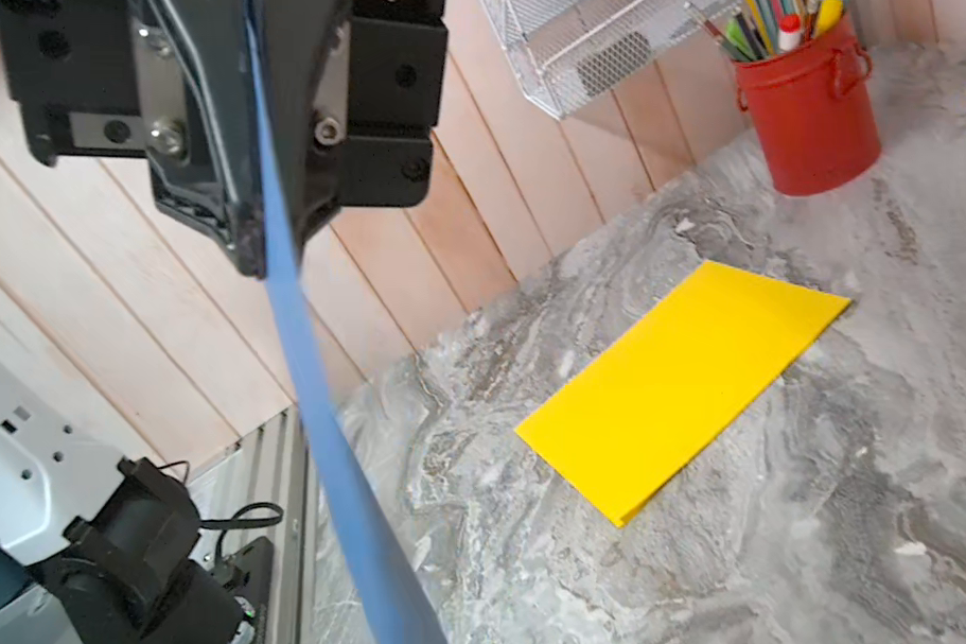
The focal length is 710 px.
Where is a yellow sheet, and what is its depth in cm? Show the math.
Location: (631, 419)
Edges: (567, 479), (776, 280)
Span in the image = sqrt((776 - 567)**2 + (479 - 280)**2) = 289 px
Physical span ~ 20.6 cm
Distance from the camera = focal length * physical span / span in the image = 710 * 20.6 / 289 = 50.6 cm
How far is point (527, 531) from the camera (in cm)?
46.3
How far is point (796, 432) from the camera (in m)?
0.412
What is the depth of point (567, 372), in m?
0.578
